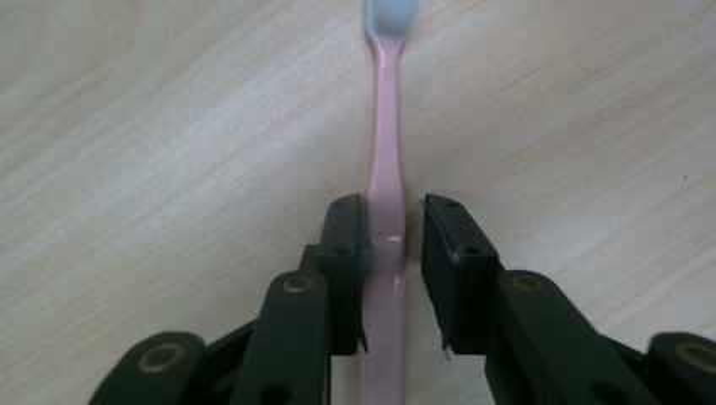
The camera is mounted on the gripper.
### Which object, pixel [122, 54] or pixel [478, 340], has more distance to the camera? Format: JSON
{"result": "pixel [122, 54]"}

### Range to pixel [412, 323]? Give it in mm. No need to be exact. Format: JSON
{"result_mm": 113}

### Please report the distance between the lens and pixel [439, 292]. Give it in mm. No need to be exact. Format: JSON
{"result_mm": 82}

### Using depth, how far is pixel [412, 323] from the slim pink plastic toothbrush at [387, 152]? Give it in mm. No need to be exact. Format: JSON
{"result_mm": 53}

